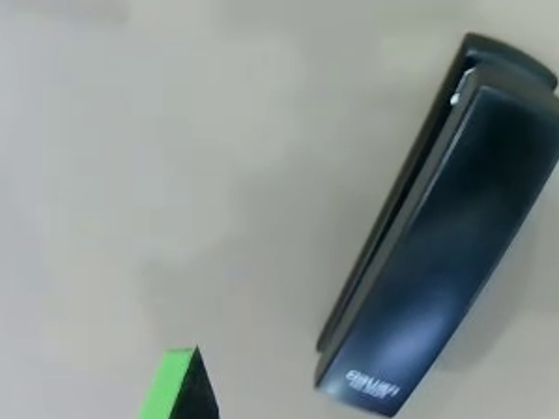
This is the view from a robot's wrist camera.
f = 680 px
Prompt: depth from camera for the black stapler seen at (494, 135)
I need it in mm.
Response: 162 mm, roughly.

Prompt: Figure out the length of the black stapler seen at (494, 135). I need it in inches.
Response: close to 4.7 in

